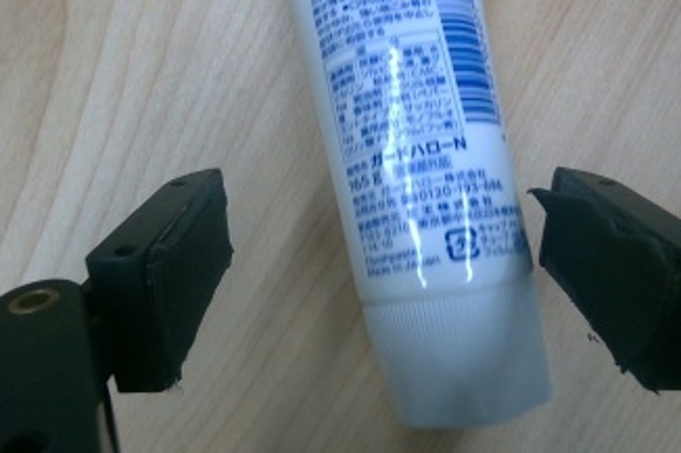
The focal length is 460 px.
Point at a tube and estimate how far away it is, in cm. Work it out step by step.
Location: (423, 191)
Edge pixels: (339, 197), (511, 163)
Span in pixels = sqrt((511 - 339)^2 + (197 - 163)^2) = 175 px
Physical span ≈ 3.7 cm
Depth = focal length * physical span / span in pixels = 460 * 3.7 / 175 = 9.7 cm
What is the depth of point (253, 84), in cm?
13.0
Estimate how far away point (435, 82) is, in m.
0.09
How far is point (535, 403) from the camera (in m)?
0.09
